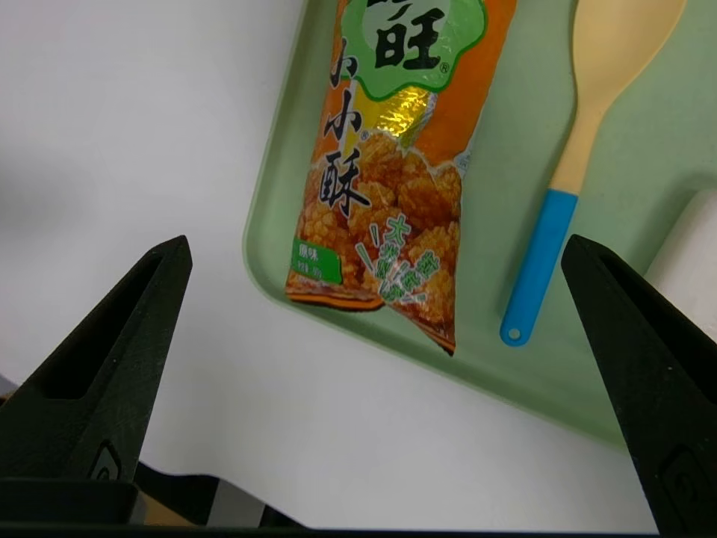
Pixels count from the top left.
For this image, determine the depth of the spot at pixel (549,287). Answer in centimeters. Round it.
25 centimeters
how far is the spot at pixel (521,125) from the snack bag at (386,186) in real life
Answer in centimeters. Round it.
8 centimeters
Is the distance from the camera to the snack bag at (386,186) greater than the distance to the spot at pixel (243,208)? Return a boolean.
false
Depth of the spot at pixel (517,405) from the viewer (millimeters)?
256 millimeters
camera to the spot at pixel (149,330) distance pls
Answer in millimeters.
90 millimeters
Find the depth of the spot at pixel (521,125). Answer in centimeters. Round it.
24 centimeters
